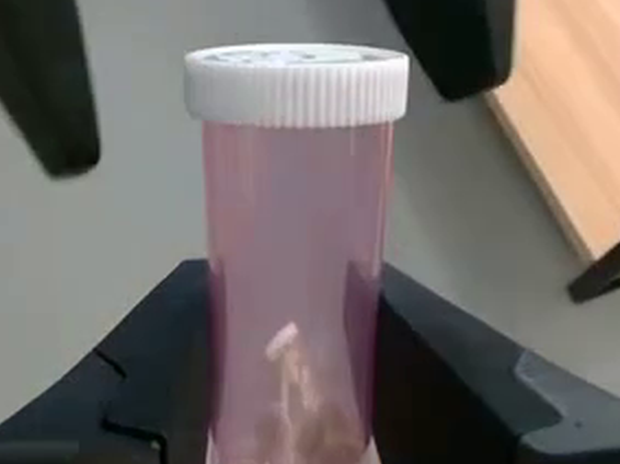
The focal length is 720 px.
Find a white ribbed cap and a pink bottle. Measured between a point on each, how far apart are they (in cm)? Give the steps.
White ribbed cap: at (253, 84), depth ≈ 7.7 cm
Pink bottle: at (296, 106), depth ≈ 7.6 cm
Offset in the image plane ≈ 0.5 cm
Depth offset = 7.7 - 7.6 = 0.1 cm
Straight-line distance = √(offset in the image plane² + depth offset²) = √(0.5² + 0.1²) = 0.5 cm
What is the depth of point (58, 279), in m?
0.420
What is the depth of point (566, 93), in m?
0.378
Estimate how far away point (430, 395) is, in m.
0.075
